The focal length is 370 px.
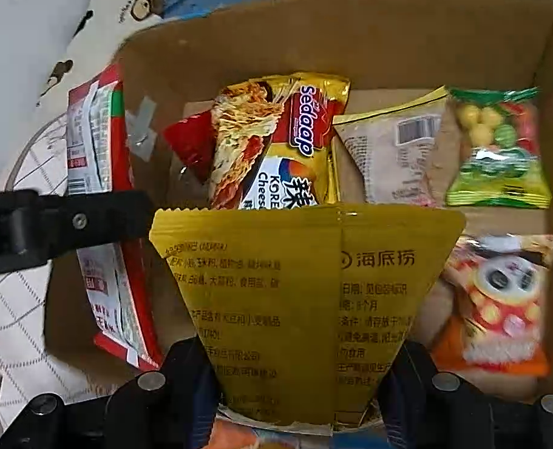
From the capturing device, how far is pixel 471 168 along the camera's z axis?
0.718 ft

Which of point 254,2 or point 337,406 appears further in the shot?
point 254,2

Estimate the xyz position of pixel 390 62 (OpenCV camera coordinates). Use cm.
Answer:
(8.2, -11.9, 24.8)

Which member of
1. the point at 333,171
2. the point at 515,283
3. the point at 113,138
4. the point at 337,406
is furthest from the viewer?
the point at 333,171

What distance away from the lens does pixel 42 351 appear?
0.349m

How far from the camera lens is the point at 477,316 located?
18.0cm

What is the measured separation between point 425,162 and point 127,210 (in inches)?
6.53

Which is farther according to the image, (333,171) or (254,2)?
(333,171)

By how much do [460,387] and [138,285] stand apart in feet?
0.412

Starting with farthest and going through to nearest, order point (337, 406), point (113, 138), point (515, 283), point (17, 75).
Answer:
point (17, 75), point (515, 283), point (113, 138), point (337, 406)

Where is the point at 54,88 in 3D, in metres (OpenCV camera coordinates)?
(-0.648, -0.383, 0.894)

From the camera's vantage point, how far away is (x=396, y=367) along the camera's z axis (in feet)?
0.276

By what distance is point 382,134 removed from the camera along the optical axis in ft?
0.766

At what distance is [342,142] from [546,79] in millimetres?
158

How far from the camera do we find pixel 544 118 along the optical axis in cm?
20.7

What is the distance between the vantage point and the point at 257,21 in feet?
0.758

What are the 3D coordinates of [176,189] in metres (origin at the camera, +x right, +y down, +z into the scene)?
(-0.088, -0.030, 0.322)

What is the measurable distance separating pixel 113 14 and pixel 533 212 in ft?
3.883

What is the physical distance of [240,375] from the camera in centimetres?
9.1

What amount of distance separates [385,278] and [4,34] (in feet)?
3.957

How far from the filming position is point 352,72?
26.7cm

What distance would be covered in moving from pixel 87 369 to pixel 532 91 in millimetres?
352

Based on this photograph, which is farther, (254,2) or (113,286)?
(254,2)
